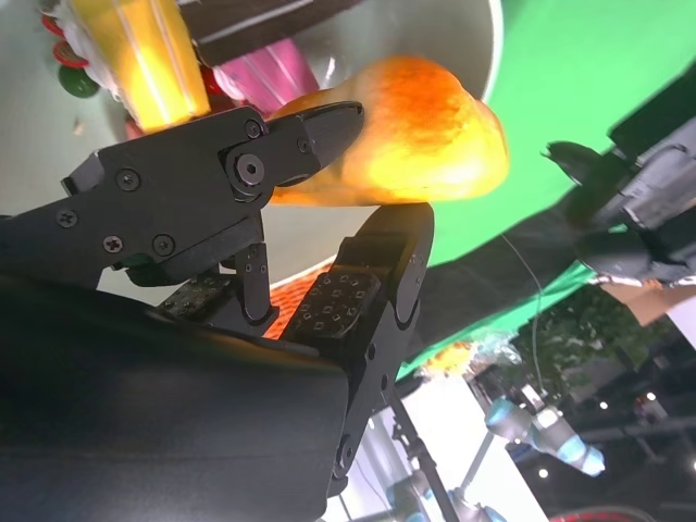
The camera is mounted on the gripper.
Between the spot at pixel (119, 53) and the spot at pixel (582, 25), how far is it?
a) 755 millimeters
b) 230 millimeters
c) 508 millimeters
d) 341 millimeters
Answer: d) 341 millimeters
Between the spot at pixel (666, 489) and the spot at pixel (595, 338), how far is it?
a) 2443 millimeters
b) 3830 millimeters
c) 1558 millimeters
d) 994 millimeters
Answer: c) 1558 millimeters
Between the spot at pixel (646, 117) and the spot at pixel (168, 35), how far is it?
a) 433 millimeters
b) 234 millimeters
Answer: b) 234 millimeters
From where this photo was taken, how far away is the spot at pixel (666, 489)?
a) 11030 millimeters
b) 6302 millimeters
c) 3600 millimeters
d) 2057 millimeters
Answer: c) 3600 millimeters
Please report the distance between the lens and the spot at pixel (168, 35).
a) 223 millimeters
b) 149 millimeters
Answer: b) 149 millimeters
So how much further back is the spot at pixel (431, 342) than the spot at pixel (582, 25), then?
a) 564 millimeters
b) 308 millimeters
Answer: a) 564 millimeters
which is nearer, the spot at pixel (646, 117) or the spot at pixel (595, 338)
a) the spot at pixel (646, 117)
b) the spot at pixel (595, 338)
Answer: a) the spot at pixel (646, 117)
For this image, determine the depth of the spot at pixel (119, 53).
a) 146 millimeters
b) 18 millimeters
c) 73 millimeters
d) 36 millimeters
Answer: a) 146 millimeters
